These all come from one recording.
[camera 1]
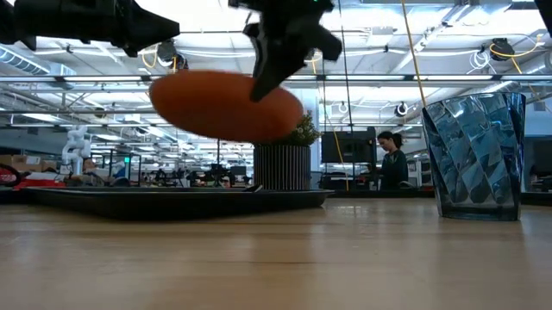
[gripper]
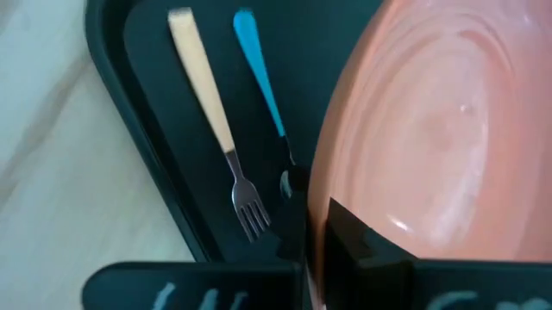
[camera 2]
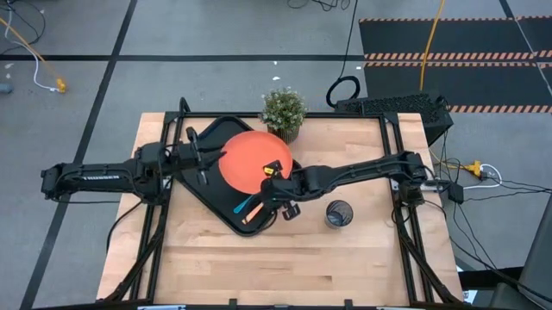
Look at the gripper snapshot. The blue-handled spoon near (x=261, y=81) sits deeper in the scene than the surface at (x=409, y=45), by 131 millimetres.
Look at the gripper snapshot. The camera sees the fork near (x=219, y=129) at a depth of 229 millimetres.
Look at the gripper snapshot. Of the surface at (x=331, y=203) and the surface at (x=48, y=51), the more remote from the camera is the surface at (x=48, y=51).
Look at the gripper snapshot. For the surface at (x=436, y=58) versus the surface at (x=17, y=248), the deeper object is the surface at (x=17, y=248).
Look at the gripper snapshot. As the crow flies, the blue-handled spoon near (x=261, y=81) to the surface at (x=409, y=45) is 149 millimetres.
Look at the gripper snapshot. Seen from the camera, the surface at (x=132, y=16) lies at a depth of 201 millimetres.
